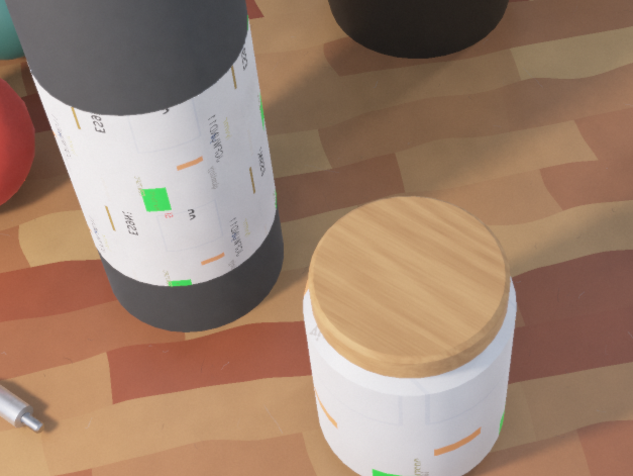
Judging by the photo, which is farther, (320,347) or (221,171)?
(221,171)

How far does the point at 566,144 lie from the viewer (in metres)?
0.635

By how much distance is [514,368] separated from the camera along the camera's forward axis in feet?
1.842

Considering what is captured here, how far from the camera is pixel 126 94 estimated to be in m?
0.449

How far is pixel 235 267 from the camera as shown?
555 mm

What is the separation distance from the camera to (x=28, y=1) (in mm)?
422

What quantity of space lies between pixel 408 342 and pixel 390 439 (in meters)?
0.059

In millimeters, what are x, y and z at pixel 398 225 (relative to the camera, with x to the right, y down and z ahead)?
(32, -5, 478)

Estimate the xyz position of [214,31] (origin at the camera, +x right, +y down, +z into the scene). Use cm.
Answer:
(-3.7, -7.5, 44.8)

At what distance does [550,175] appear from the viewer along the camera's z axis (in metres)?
0.624

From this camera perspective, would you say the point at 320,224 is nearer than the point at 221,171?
No

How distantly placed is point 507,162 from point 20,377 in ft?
0.864

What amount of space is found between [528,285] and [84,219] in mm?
225

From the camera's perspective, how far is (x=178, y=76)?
1.474 ft

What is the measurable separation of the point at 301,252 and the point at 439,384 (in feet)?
0.545

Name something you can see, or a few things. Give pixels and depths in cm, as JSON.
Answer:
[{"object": "plug", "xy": [7, 405], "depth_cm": 55.5}, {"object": "jar", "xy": [410, 340], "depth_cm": 44.8}]

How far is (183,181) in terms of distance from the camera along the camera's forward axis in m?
0.494
